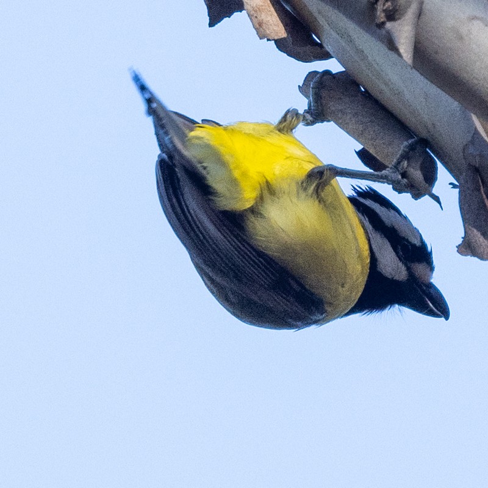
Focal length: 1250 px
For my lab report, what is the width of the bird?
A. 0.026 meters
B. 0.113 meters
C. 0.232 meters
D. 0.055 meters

D.

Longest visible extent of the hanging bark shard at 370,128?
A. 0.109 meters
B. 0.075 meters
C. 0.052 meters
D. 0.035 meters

C.

